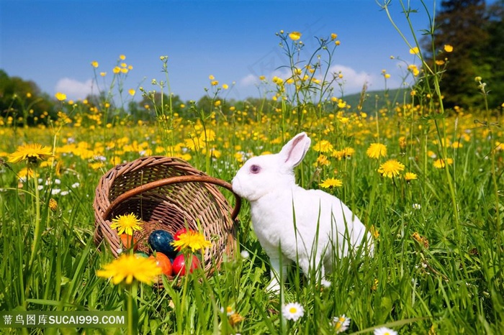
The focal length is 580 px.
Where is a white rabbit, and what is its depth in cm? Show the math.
Position in the image: (295, 213)
Opposite edges: (252, 158), (333, 263)
Span in the image = √((333 − 252)² + (263 − 158)²) = 133 px
True span ≈ 21.0 cm
Depth = focal length × true span ÷ span in the image = 580 × 21.0 ÷ 133 = 91.6 cm
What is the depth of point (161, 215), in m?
1.252
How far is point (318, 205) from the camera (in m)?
0.907
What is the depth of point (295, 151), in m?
0.934
